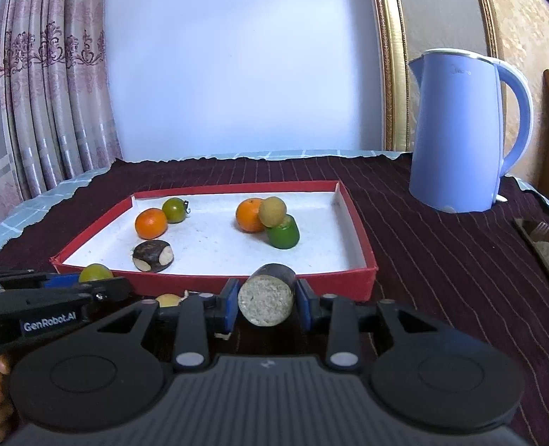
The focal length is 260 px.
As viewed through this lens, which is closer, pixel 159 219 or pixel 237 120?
pixel 159 219

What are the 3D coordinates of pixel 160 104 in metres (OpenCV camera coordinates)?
(-0.493, -0.512, 0.981)

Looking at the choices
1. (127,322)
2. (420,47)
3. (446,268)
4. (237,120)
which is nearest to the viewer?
(127,322)

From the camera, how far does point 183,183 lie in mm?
502

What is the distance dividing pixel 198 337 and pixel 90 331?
34mm

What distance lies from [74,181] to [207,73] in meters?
0.630

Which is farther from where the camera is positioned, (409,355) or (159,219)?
(159,219)

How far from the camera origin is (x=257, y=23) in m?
0.729

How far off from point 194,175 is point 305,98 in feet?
1.651

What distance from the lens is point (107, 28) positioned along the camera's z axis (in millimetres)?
845

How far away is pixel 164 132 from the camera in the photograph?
1035 mm

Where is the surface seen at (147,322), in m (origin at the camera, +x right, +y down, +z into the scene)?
(-0.039, 0.031, 0.070)

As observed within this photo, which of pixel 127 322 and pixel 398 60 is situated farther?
pixel 398 60

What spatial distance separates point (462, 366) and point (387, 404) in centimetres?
2.4

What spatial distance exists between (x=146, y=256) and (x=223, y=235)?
0.316ft

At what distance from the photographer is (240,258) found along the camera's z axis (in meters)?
0.261

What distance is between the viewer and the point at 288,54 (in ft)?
2.496

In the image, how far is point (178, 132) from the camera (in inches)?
40.07

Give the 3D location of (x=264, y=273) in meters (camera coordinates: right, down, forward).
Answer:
(-0.005, 0.025, 0.131)

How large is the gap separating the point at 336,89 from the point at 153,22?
840mm

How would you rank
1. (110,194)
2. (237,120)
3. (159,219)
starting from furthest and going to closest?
(237,120)
(110,194)
(159,219)

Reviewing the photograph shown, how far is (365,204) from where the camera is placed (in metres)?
0.351

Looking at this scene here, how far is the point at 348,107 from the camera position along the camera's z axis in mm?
790
